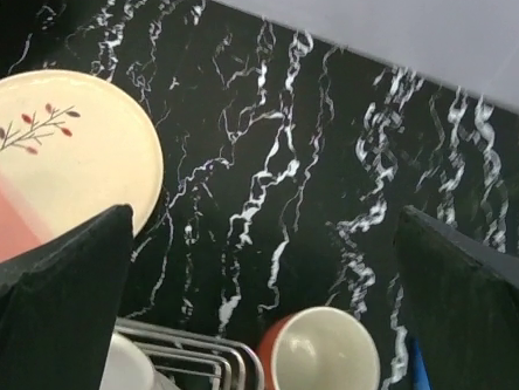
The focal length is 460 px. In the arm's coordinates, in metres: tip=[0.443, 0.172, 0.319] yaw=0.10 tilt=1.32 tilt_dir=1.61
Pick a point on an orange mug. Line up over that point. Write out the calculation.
Orange mug: pixel (318, 355)
Going straight down, the gripper lands at: (189, 317)
Gap right in the image: about 0.115 m
Gap up in the image: about -0.032 m
Image right, in the arm's axes = (cos(yaw), sin(yaw)) = (cos(0.10), sin(0.10)) = (0.995, 0.100)
Image up, in the arm's axes = (-sin(yaw), cos(yaw)) = (-0.100, 0.995)
Move = gap right * image right + gap up * image up = 0.115 * (0.995, 0.100) + (-0.032) * (-0.100, 0.995) = (0.118, -0.020) m
Goal = tip + move = (0.443, 0.172) + (0.118, -0.020) = (0.561, 0.152) m
Distance to move = sqrt(0.118^2 + (-0.020)^2) = 0.120 m
Lined up to begin with (within 0.02 m)? 0.120 >= 0.02, so no
